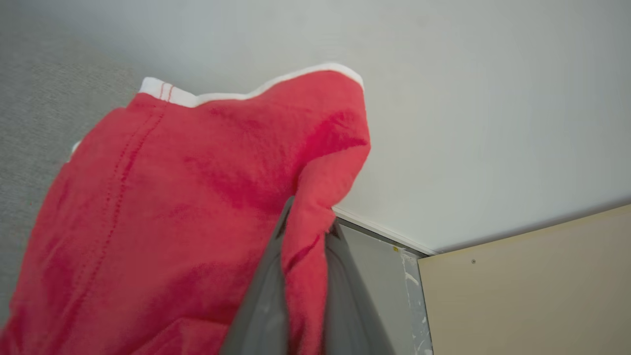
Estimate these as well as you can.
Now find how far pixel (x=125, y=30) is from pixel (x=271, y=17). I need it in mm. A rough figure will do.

Around 206 millimetres

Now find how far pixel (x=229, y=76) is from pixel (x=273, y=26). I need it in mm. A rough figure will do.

Around 107 millimetres

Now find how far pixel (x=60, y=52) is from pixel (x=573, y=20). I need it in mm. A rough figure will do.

Around 550 millimetres

